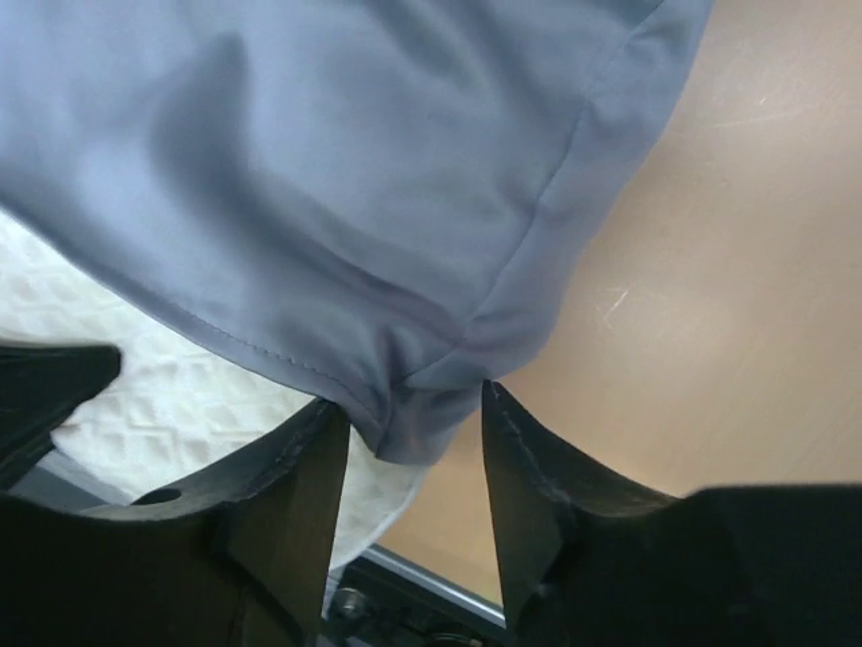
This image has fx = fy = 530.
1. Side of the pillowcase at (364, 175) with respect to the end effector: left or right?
Left.
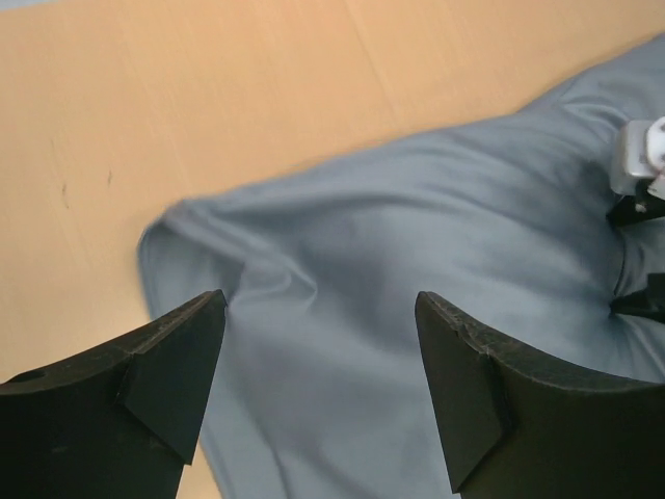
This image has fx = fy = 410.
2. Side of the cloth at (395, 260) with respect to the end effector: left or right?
Right.
